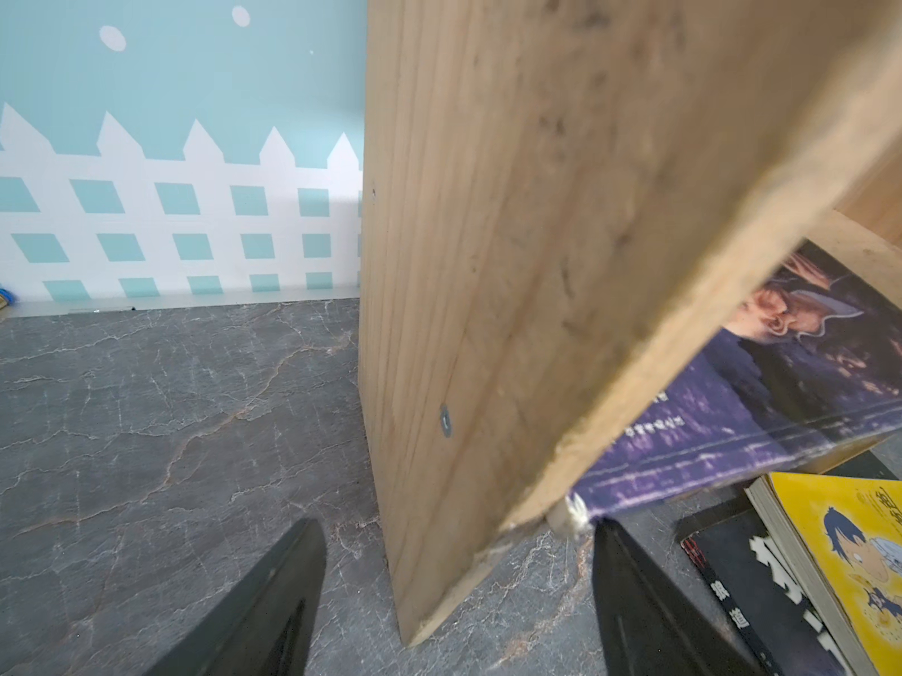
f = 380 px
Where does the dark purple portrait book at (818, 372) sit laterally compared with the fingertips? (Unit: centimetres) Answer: 13.6 to the right
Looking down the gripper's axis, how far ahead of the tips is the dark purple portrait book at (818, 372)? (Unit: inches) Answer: 2.2
